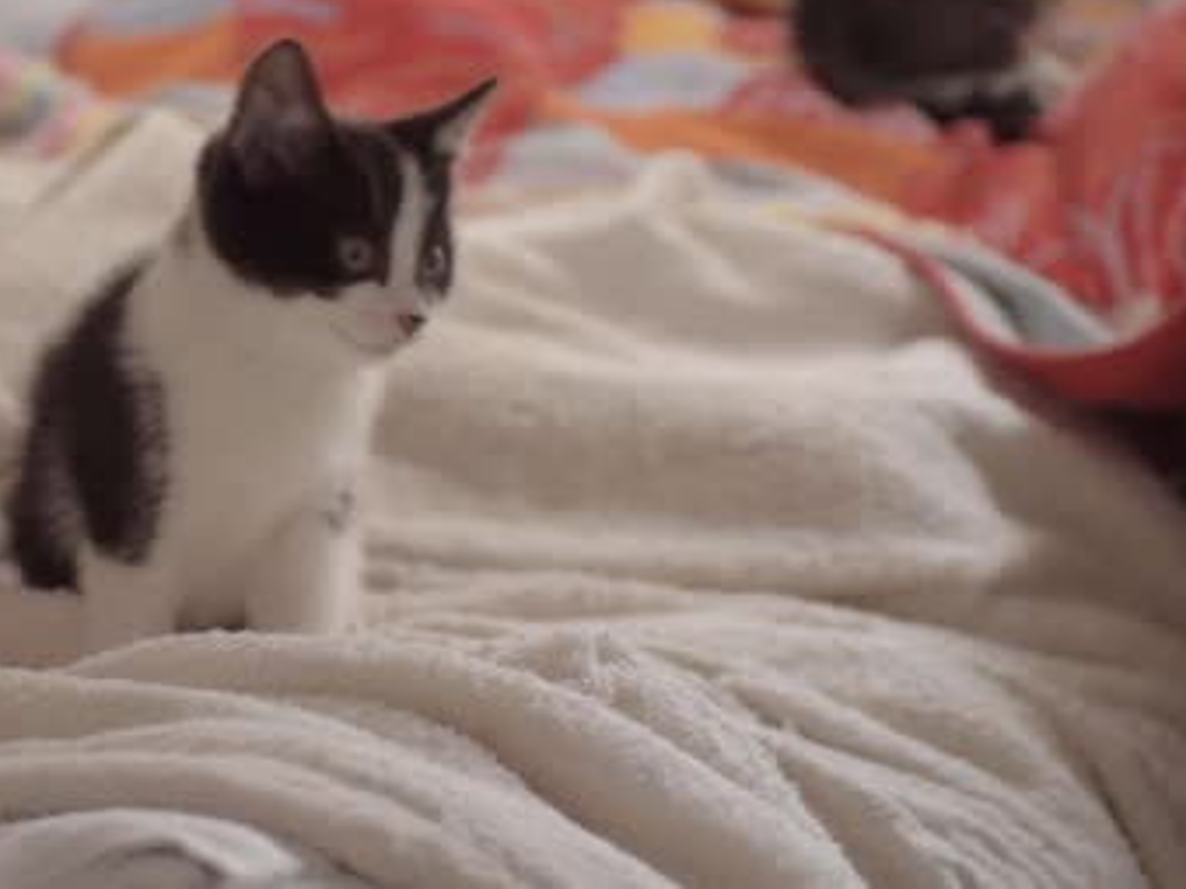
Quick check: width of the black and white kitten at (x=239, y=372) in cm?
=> The width across the black and white kitten at (x=239, y=372) works out to 8.9 centimeters.
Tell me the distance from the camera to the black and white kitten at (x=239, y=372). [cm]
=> From the viewpoint of this photo, the black and white kitten at (x=239, y=372) is 87.7 centimeters away.
